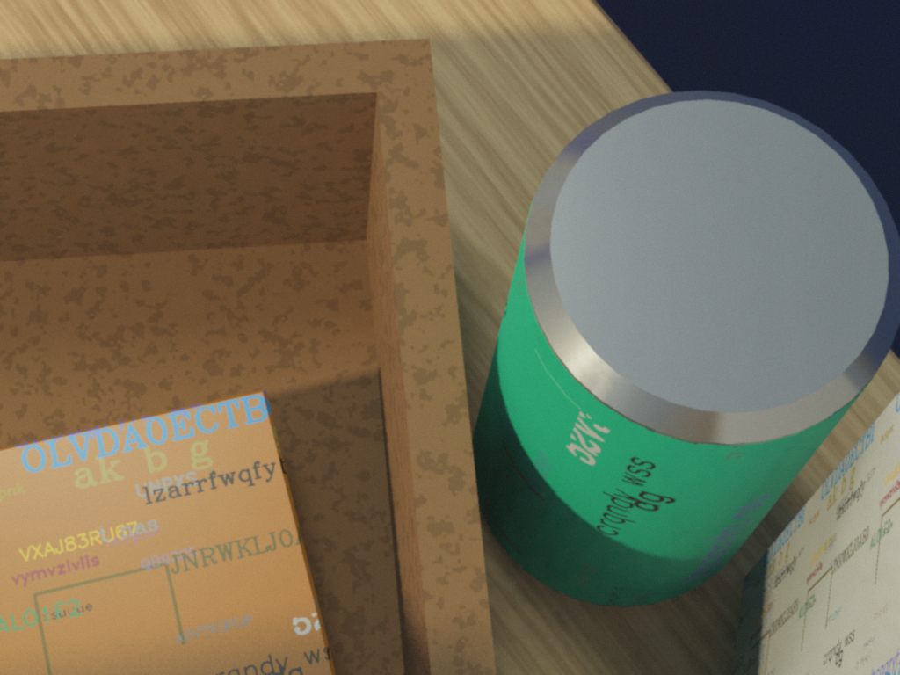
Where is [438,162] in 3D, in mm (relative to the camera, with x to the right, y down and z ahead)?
(-2, -35, 386)

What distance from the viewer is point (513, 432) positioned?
376 mm

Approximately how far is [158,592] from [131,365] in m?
0.068

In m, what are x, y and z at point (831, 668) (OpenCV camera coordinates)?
(0.065, 0.056, 0.333)

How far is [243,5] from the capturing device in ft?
1.581

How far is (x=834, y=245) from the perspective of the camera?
33.3cm

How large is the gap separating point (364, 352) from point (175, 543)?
73mm

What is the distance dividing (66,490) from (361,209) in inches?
3.70

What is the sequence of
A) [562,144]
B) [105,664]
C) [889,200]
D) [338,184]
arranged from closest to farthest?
[105,664] → [338,184] → [562,144] → [889,200]

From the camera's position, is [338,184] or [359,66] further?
[338,184]

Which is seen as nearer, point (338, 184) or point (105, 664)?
point (105, 664)

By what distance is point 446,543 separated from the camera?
35.8cm

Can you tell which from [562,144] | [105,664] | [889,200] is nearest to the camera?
[105,664]

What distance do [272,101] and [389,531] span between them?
10.2 cm

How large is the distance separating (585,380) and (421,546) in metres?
0.053

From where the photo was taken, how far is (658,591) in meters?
0.418

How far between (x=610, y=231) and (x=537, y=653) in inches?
5.13

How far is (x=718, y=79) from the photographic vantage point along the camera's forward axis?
1151 mm

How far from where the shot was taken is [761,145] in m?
0.339

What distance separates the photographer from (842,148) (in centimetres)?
34.3

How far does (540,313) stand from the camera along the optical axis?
32.8 centimetres

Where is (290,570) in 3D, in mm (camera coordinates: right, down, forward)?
(-32, 47, 396)
